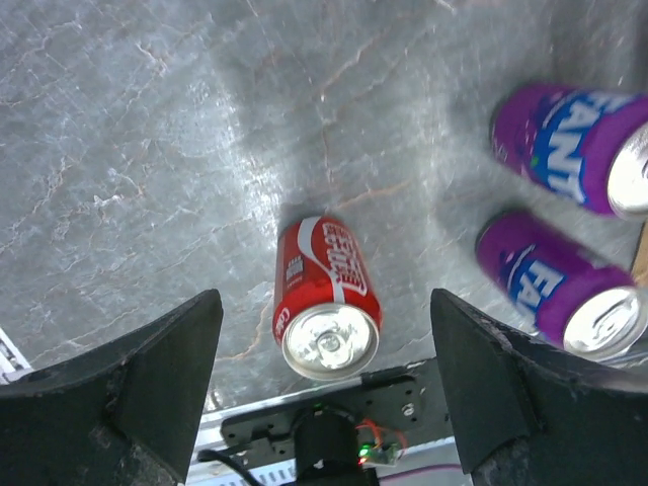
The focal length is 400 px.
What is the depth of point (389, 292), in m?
0.34
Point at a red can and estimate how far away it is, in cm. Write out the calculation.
Position in the image: (327, 319)
Endpoints: (274, 297), (376, 297)
Apparent span = 376 - 274 = 102 px
Real span ≈ 5.9 cm
Distance = focal length * real span / apparent span = 400 * 5.9 / 102 = 23.1 cm
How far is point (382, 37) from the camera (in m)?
0.26
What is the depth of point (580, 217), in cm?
33.3
